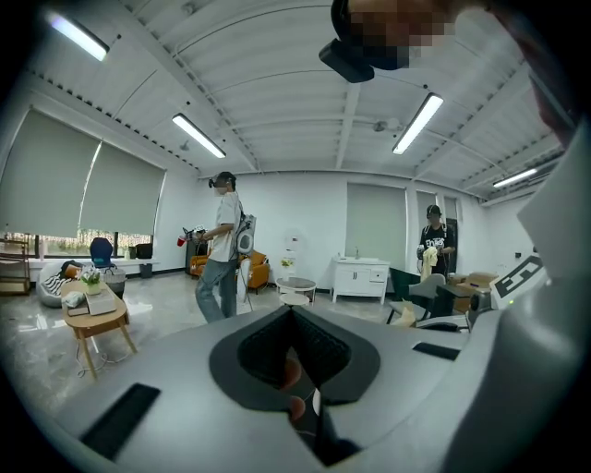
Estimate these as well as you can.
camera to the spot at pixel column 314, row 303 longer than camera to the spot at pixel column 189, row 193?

no

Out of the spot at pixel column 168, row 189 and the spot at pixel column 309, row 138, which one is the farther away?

the spot at pixel column 168, row 189

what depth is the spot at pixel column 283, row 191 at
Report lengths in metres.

3.01m

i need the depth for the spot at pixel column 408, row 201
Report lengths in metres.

2.60m

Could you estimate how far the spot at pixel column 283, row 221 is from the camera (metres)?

2.98m

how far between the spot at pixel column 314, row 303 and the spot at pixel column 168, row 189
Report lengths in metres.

4.00m

